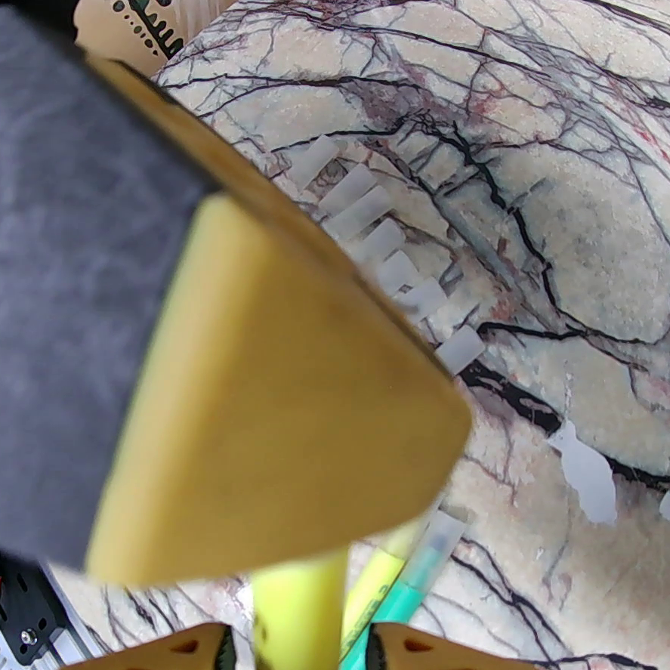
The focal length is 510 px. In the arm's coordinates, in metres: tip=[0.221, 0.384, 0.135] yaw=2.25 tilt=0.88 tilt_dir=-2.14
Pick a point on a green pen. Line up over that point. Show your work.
Green pen: pixel (443, 533)
Where the gripper would land: (314, 606)
Gap right in the picture ≈ 0.012 m
Gap up in the picture ≈ 0.011 m
Picture right, in the arm's axes = (cos(yaw), sin(yaw)) = (cos(2.25), sin(2.25)) = (-0.628, 0.778)
Picture up, in the arm's axes = (-sin(yaw), cos(yaw)) = (-0.778, -0.628)
Move = gap right × picture right + gap up × picture up = 0.012 × (-0.628, 0.778) + 0.011 × (-0.778, -0.628) = (-0.016, 0.002) m
Goal = tip + move = (0.221, 0.384) + (-0.016, 0.002) = (0.205, 0.386) m
Length of the move = √((-0.016)² + 0.002²) = 0.016 m
Already lined up (within 0.02 m)? 0.016 < 0.02, so yes
